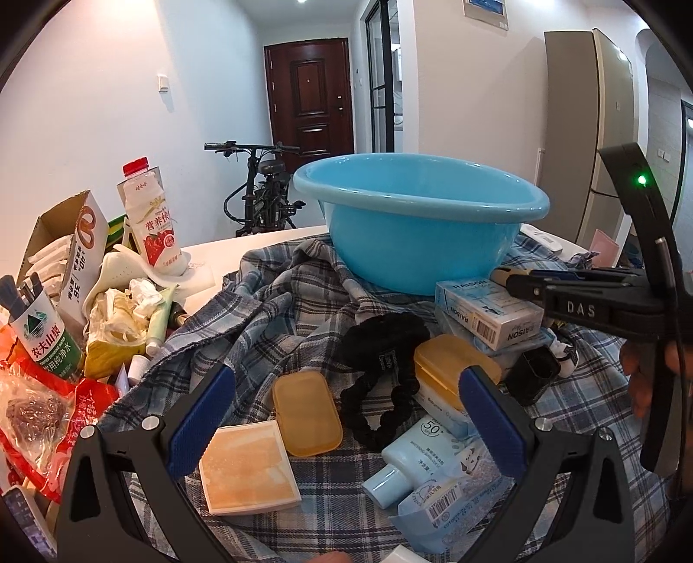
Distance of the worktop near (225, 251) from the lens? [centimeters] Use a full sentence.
The camera is separated from the worktop near (225, 251) by 40.6cm.

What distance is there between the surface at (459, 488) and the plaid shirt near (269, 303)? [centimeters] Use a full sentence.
Between the surface at (459, 488) and the plaid shirt near (269, 303), the distance is 20.8cm.

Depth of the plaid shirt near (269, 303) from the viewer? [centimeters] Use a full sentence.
Relative to the camera, the plaid shirt near (269, 303) sits at a depth of 23.6cm.

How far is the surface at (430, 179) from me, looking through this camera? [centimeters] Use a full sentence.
Along the camera's viewing axis, the surface at (430, 179) is 38.9cm out.

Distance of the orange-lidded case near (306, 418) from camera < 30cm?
Yep

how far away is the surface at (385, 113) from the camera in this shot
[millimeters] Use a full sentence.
The depth of the surface at (385, 113) is 1998mm.

